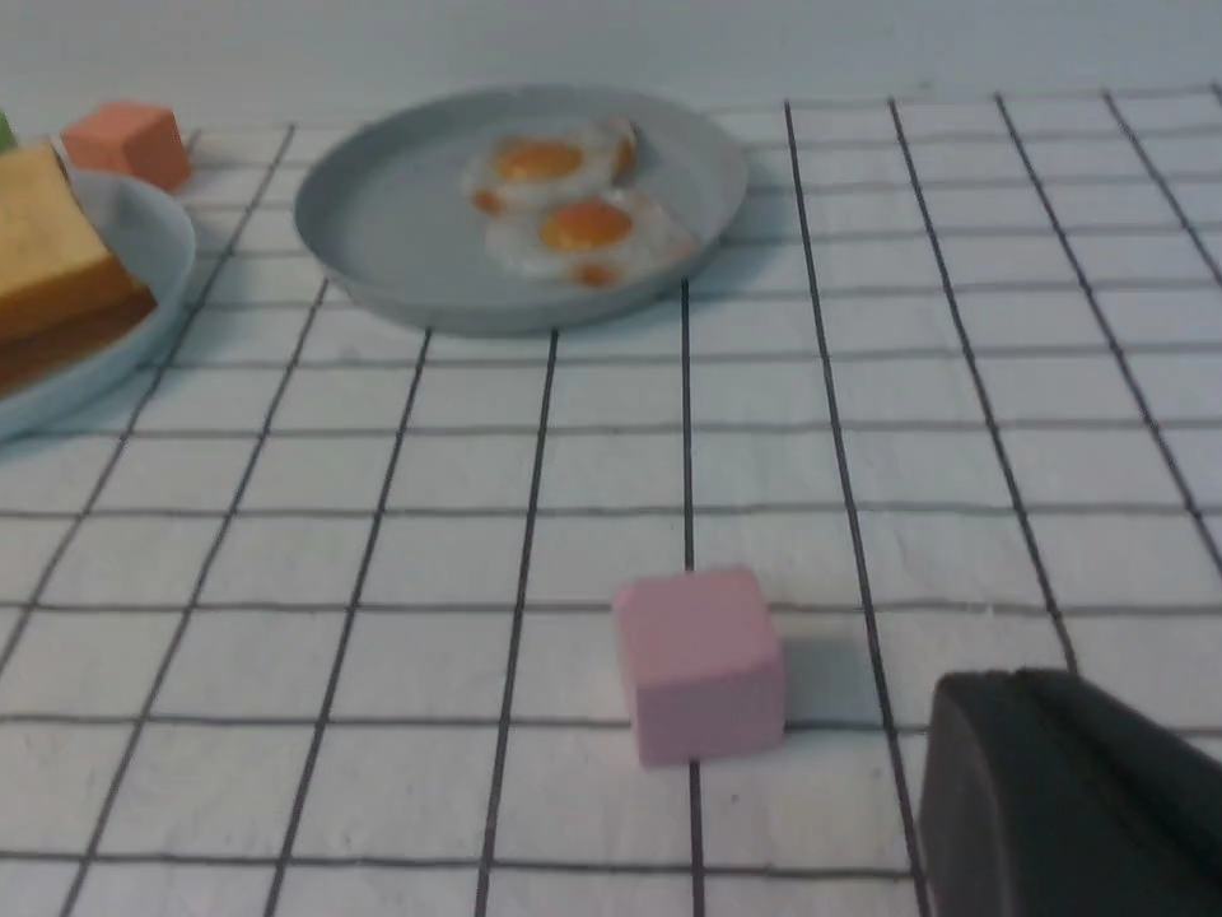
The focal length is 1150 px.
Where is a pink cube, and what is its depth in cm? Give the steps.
Position in the image: (699, 645)
Edge pixels: (688, 574), (715, 755)
Apparent span = sqrt((715 - 688)^2 + (755 - 574)^2) = 183 px
Actual span ≈ 4.4 cm
Distance = focal length * actual span / apparent span = 1150 * 4.4 / 183 = 27.7 cm
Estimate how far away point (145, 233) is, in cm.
48.8
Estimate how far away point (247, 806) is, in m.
0.282
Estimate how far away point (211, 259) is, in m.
0.486
